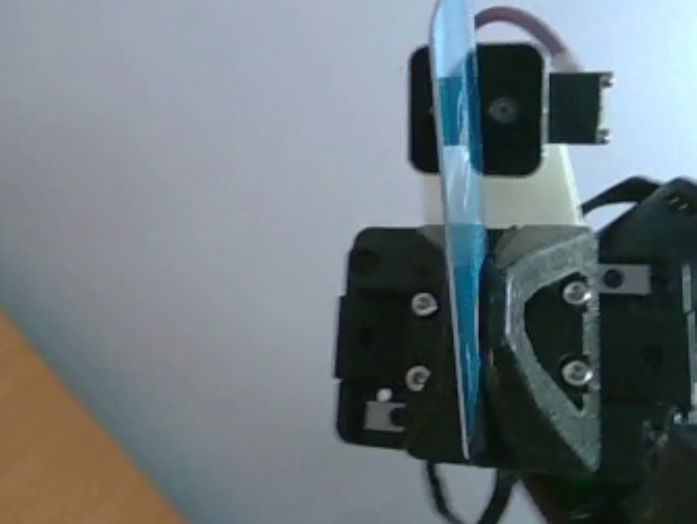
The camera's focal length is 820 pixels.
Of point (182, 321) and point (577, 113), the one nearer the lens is point (577, 113).
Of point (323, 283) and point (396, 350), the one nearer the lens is point (396, 350).
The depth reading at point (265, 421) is 82 centimetres.
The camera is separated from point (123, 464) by 78 centimetres.
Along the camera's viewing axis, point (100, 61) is 80 centimetres out.
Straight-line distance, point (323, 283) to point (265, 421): 15 centimetres.
